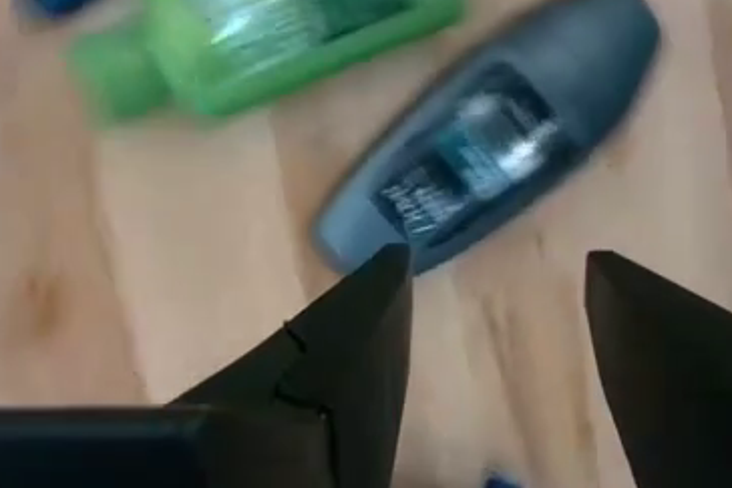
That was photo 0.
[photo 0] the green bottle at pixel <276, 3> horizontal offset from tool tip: Left by 5 centimeters.
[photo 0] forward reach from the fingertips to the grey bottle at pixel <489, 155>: 6 centimeters.
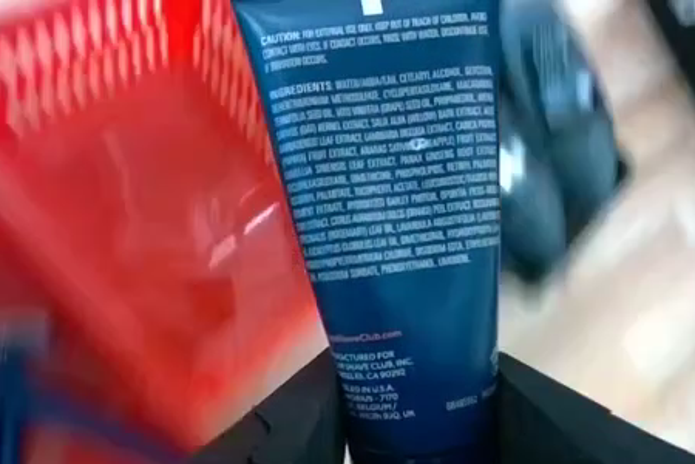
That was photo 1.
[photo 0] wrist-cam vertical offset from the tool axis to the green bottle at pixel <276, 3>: Up by 4 centimeters.
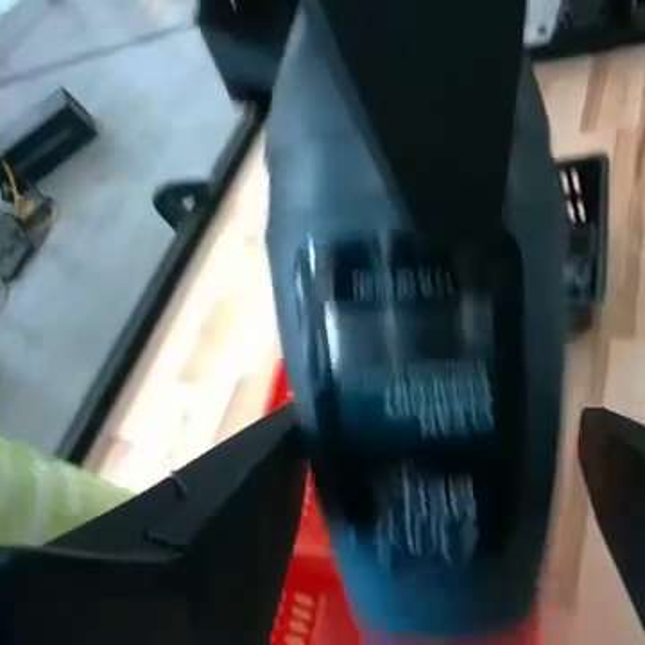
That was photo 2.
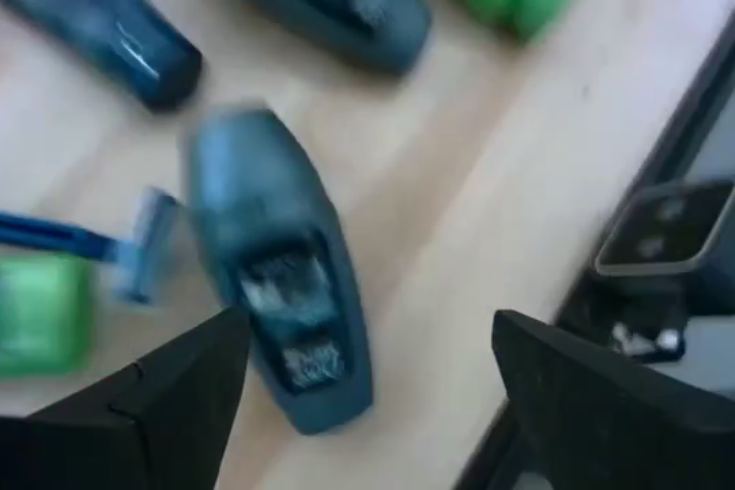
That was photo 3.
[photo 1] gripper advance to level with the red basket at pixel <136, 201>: 13 centimeters.
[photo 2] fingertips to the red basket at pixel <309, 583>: 26 centimeters.
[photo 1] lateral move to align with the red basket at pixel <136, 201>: Left by 12 centimeters.
